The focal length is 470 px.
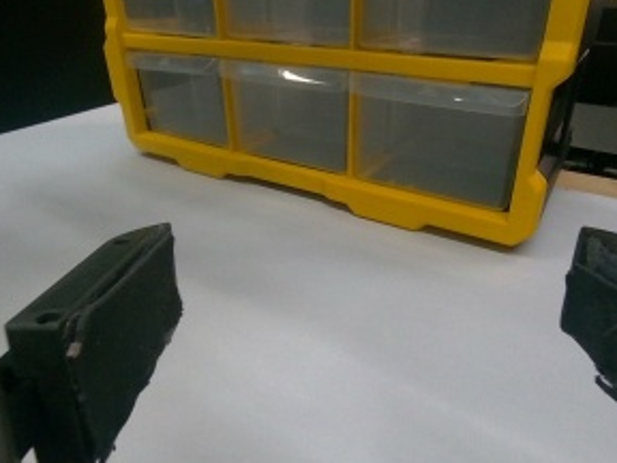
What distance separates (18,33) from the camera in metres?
0.641

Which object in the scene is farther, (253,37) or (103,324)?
(253,37)

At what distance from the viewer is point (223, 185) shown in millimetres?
417

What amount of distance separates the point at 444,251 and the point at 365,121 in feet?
0.354

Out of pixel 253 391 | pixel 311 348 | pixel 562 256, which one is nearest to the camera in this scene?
pixel 253 391

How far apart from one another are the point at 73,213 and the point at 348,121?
23.2 cm

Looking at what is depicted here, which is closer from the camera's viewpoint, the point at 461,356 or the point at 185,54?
the point at 461,356

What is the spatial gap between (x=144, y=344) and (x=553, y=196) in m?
0.380

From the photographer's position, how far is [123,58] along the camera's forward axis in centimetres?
44.0

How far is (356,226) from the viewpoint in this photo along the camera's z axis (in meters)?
0.346

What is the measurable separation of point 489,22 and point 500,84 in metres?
0.036

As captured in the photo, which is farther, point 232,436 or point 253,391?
point 253,391

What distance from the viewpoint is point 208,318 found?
263 mm

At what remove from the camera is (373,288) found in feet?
0.920

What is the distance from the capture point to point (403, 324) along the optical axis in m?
0.252

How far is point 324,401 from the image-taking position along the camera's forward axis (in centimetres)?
21.0

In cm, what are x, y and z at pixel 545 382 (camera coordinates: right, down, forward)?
(11.0, 7.0, 21.3)

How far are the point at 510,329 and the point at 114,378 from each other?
0.723 ft

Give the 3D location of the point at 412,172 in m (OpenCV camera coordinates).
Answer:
(0.074, -0.042, 0.329)

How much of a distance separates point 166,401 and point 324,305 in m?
0.099

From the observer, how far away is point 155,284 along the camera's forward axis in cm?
9.0

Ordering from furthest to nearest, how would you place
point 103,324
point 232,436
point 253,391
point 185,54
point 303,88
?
point 185,54 → point 303,88 → point 253,391 → point 232,436 → point 103,324

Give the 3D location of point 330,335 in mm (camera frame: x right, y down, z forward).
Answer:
(12, 55, 247)
